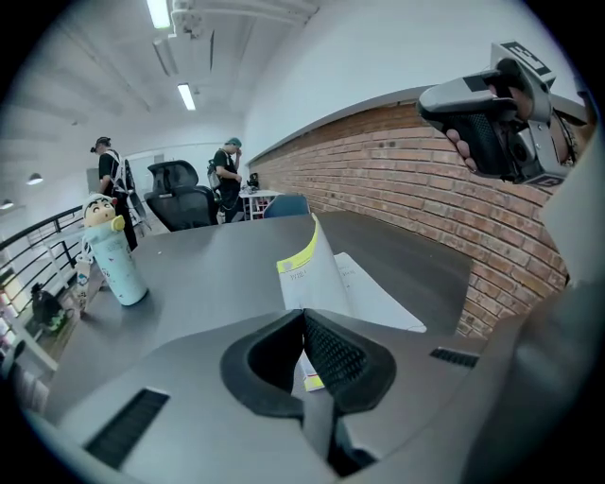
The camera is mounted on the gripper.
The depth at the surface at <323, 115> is 0.87 m.
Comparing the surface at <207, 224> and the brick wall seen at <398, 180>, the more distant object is the surface at <207, 224>.
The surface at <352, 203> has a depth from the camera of 1.02 m.
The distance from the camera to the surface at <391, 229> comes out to 0.69 m.
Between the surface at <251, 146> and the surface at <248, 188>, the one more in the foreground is the surface at <248, 188>.
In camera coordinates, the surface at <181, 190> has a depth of 0.66 m.
